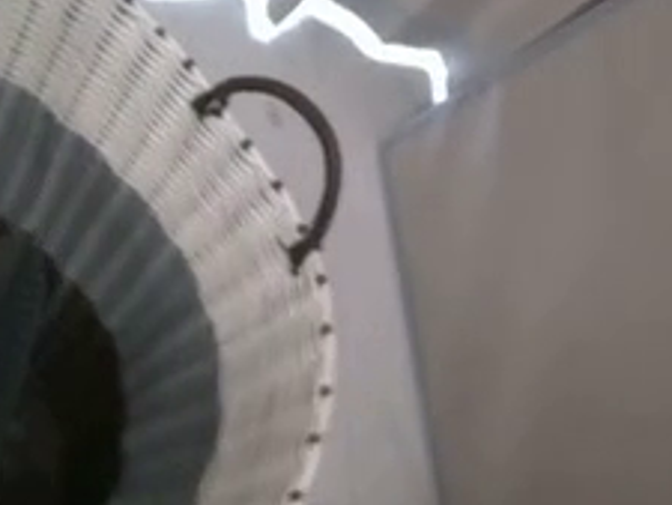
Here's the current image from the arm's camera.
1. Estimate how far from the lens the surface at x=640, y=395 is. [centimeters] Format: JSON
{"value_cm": 117.0}
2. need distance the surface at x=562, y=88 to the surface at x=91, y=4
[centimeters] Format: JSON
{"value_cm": 83.6}
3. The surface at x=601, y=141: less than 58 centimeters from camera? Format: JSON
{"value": false}
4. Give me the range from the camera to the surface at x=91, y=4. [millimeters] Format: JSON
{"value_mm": 744}
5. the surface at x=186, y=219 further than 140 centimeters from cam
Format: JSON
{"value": false}
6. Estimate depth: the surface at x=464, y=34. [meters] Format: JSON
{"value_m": 1.656}
